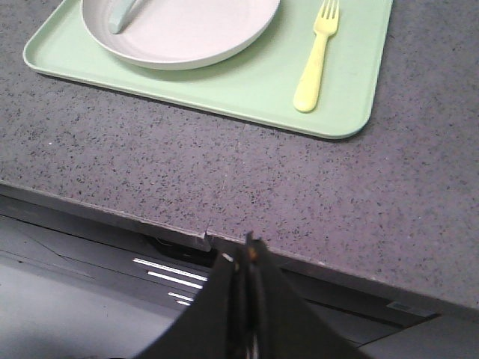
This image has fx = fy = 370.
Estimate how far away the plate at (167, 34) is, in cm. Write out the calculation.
True size ≈ 17.7 cm
Opposite edges: (90, 35), (260, 35)
Size in the image = 260 - 90 = 170 px
Depth = focal length * true size / size in the image = 370 * 17.7 / 170 = 38.5 cm
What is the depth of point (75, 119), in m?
0.373
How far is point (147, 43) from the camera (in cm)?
41.4
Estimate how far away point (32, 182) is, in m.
0.338
